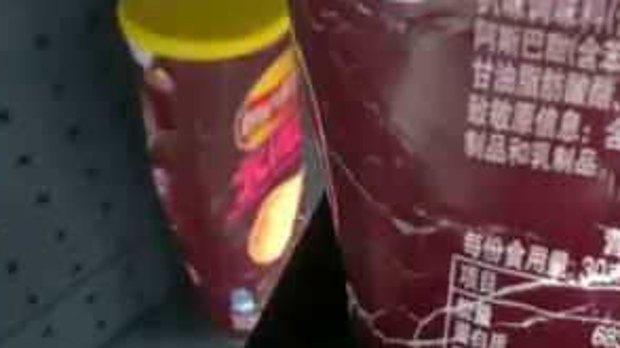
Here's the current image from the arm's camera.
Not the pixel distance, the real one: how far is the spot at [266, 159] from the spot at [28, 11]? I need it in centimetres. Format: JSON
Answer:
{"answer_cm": 11}
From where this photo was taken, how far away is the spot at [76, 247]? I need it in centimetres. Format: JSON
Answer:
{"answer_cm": 35}
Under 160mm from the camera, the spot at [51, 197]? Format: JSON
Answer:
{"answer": false}
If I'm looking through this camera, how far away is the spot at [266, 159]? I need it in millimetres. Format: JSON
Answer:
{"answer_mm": 320}
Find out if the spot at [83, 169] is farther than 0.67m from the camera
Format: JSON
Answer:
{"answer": false}
